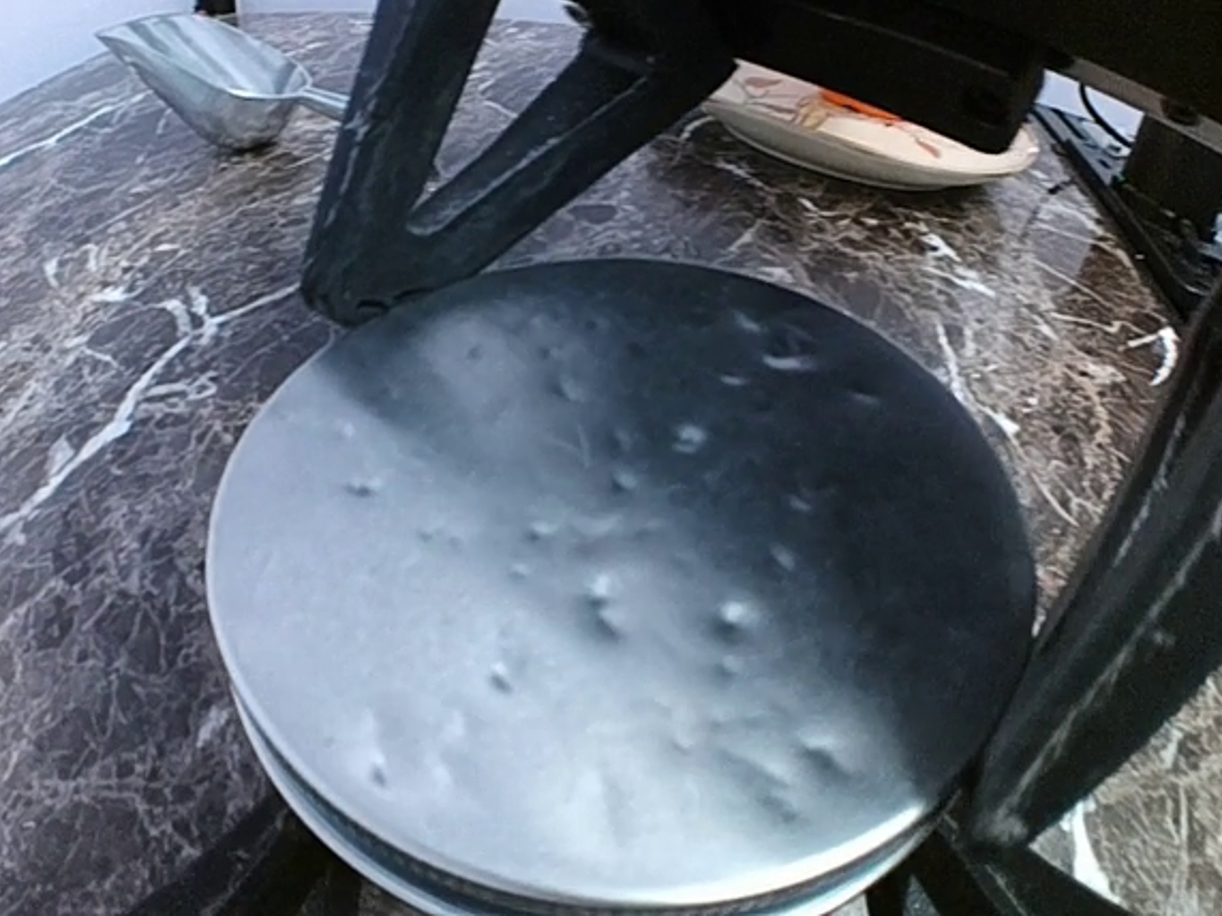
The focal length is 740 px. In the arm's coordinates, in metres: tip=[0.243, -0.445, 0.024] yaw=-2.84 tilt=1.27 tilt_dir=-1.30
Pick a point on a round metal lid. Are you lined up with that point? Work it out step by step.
Round metal lid: pixel (623, 585)
Spot straight below the gripper: (611, 795)
Offset right in the image ≈ -0.004 m
Offset up in the image ≈ 0.001 m
Image right, in the arm's axes = (cos(yaw), sin(yaw)) = (cos(-2.84), sin(-2.84)) = (-0.955, -0.297)
Image up, in the arm's axes = (-sin(yaw), cos(yaw)) = (0.297, -0.955)
Move = offset right × image right + offset up × image up = -0.004 × (-0.955, -0.297) + 0.001 × (0.297, -0.955) = (0.004, 0.000) m
Target = tip + move = (0.243, -0.445) + (0.004, 0.000) = (0.247, -0.445) m
Length of the move = √(0.004² + 0.000²) = 0.004 m
Lined up (within 0.02 m)? 0.004 < 0.02, so yes
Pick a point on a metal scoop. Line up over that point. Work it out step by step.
Metal scoop: pixel (230, 82)
Spot straight below the gripper: (611, 795)
Offset right in the image ≈ -0.161 m
Offset up in the image ≈ 0.266 m
Image right, in the arm's axes = (cos(yaw), sin(yaw)) = (cos(-2.84), sin(-2.84)) = (-0.955, -0.297)
Image up, in the arm's axes = (-sin(yaw), cos(yaw)) = (0.297, -0.955)
Move = offset right × image right + offset up × image up = -0.161 × (-0.955, -0.297) + 0.266 × (0.297, -0.955) = (0.233, -0.206) m
Target = tip + move = (0.243, -0.445) + (0.233, -0.206) = (0.476, -0.651) m
Length of the move = √(0.233² + (-0.206)²) = 0.311 m
Lined up already (within 0.02 m)? 0.311 ≥ 0.02, so no
